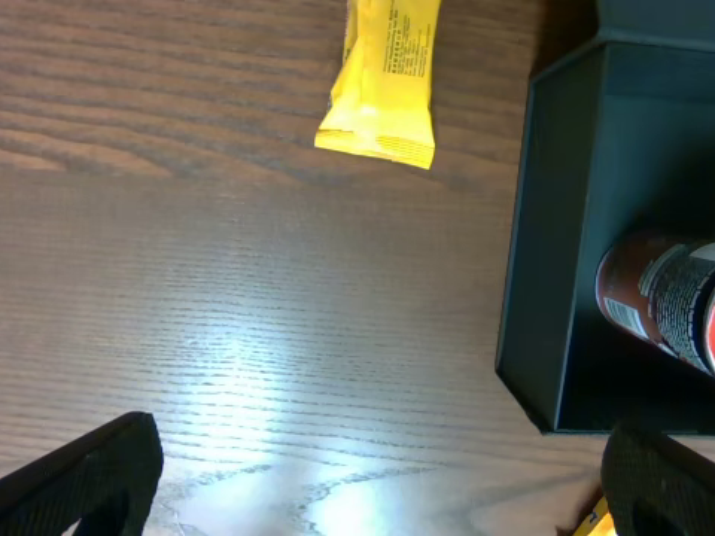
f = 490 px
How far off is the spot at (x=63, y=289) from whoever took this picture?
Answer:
The distance from the camera to the spot at (x=63, y=289) is 29.4cm.
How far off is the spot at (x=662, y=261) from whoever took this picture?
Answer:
The distance from the camera to the spot at (x=662, y=261) is 23.9cm.
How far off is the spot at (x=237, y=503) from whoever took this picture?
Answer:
The distance from the camera to the spot at (x=237, y=503) is 32.0cm.
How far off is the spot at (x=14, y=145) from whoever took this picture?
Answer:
The distance from the camera to the spot at (x=14, y=145) is 28.0cm.
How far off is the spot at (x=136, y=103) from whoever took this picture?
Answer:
The distance from the camera to the spot at (x=136, y=103) is 27.7cm.
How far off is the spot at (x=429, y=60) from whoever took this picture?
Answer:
The distance from the camera to the spot at (x=429, y=60) is 24.8cm.
